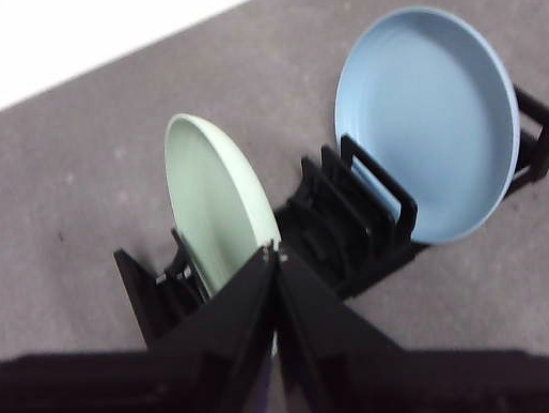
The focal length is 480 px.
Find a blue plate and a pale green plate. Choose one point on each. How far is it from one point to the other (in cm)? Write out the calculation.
Blue plate: at (426, 101), depth: about 43.7 cm
Pale green plate: at (224, 217), depth: about 42.3 cm
Gap across the image: about 20.8 cm
Depth gap = 43.7 - 42.3 = 1.4 cm
Distance = sqrt(gap across the image^2 + depth gap^2) = sqrt(20.8^2 + 1.4^2) = 20.8 cm
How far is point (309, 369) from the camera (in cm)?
7.8
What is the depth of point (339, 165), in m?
0.452
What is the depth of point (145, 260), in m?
0.506
